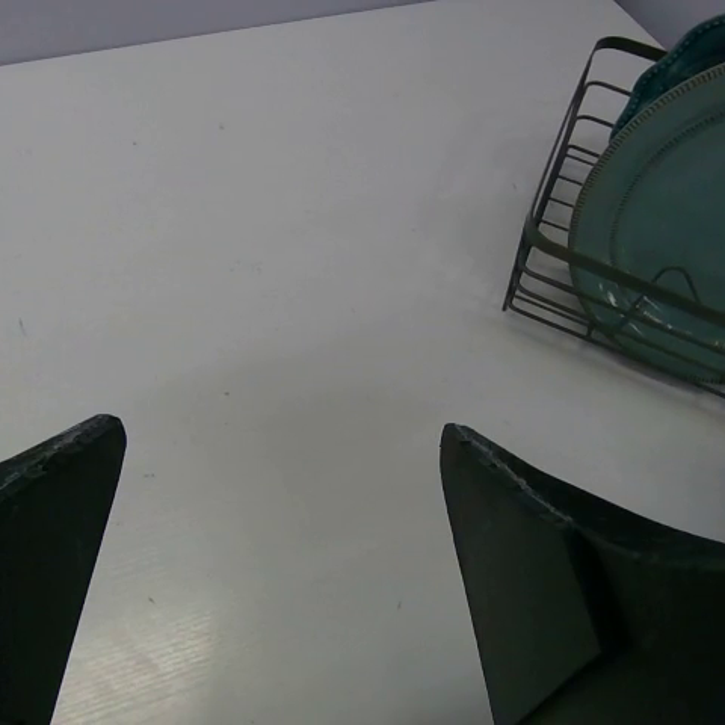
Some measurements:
fingers to the grey-green plate at <680, 207> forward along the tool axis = 244 mm.
required lateral move for the grey-green plate at <680, 207> = Right.
